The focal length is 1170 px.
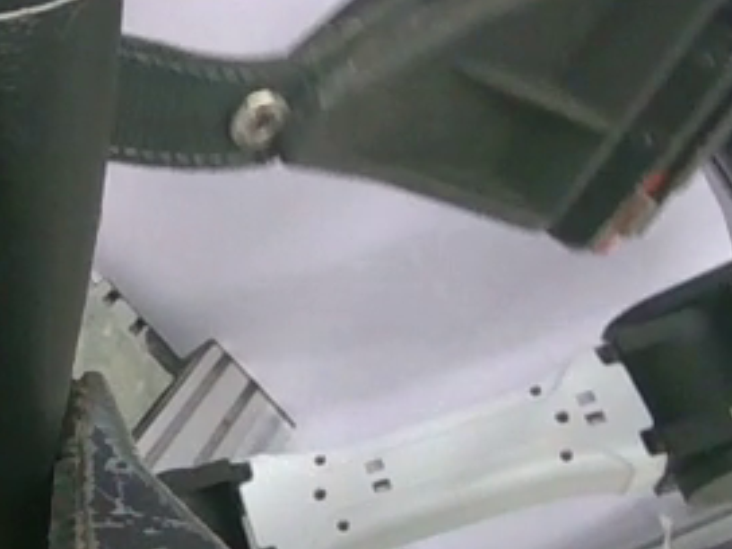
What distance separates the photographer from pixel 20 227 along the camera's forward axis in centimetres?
8.7

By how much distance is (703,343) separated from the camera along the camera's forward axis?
577mm

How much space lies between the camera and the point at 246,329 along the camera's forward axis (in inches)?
35.33

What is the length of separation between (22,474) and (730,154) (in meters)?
0.311

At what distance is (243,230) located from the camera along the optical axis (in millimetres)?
860

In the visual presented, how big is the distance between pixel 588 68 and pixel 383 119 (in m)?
0.055

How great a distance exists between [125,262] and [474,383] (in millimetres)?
274

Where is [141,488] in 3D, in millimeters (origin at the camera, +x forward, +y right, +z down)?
(99, -19, 18)

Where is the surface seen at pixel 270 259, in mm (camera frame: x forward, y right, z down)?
(867, -73, -11)

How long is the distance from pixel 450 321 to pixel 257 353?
0.498 ft

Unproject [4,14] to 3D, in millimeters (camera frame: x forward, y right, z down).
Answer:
(76, -24, -18)

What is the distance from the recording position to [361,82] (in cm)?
18.5

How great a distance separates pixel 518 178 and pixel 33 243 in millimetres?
161

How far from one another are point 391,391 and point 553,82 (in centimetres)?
66.6

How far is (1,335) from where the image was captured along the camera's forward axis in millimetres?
93

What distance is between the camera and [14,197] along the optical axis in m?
0.085

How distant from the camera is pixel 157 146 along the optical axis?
0.177 m

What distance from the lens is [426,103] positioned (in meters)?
0.204
